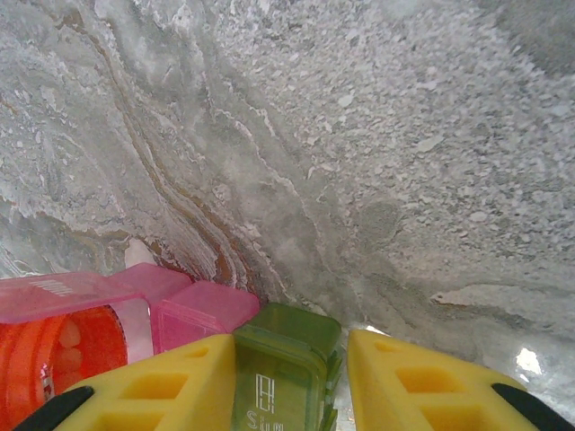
Operator: If I'm looking through this camera, how far away is the pill box at <260, 341>?
Robot: ~9.3 cm
Operator: How far from the camera would you say the surface at <104, 196> is?
Robot: ~14.0 cm
Operator: Now find how far the surface at <98, 317> is from the pill box at <260, 341>.
Robot: ~4.7 cm
Operator: What distance separates the surface at <98, 317> from the camera?
Robot: ~9.8 cm
